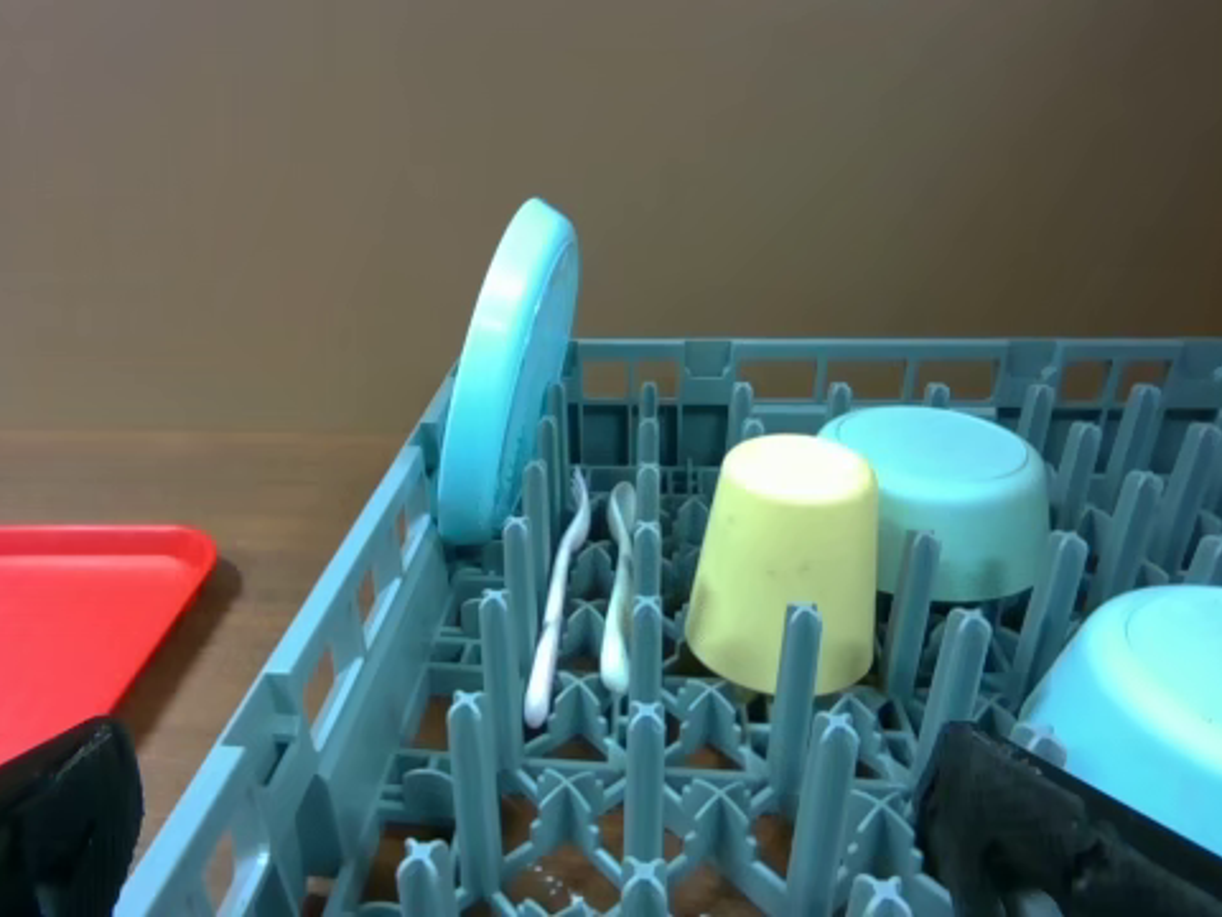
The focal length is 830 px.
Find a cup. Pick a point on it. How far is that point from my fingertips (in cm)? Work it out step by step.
Where the fingertips would meet: at (532, 759), depth ≈ 9.5 cm
Cup: at (787, 548), depth ≈ 29.9 cm
Forward = object depth − fingertip depth = 29.9 − 9.5 = 20.4 cm
Right of the fingertips ≈ 9.2 cm
Down from the fingertips ≈ -0.1 cm
Straight-line distance = √(forward² + right² + down²) = √(20.4² + 9.2² + (-0.1)²) = 22.4 cm
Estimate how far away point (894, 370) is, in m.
0.503
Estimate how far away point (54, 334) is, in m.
0.659
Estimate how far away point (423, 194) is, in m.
0.576
